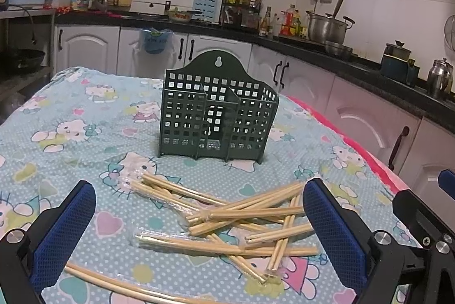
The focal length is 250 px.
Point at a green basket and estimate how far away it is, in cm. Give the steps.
Position in the image: (217, 112)
Edges: (162, 102), (277, 109)
Apparent span = √((277 - 162)² + (109 - 102)²) = 115 px
True span ≈ 17.6 cm
Distance from the camera = focal length × true span / apparent span = 250 × 17.6 / 115 = 38.3 cm
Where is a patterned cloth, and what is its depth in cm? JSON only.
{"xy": [91, 125], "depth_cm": 43.9}
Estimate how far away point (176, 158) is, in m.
0.386
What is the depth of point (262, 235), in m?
0.233
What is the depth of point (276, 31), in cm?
181.9
